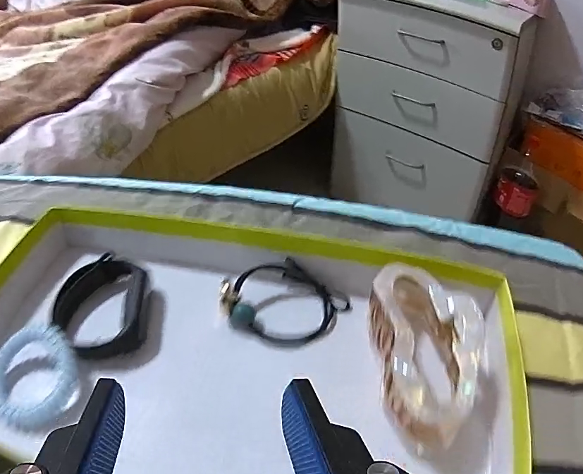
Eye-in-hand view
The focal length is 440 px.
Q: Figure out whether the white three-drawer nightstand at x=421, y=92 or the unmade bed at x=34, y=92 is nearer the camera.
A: unmade bed
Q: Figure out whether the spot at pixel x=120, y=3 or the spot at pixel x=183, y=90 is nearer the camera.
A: spot at pixel x=183, y=90
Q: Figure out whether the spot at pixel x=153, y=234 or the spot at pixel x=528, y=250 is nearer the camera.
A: spot at pixel x=153, y=234
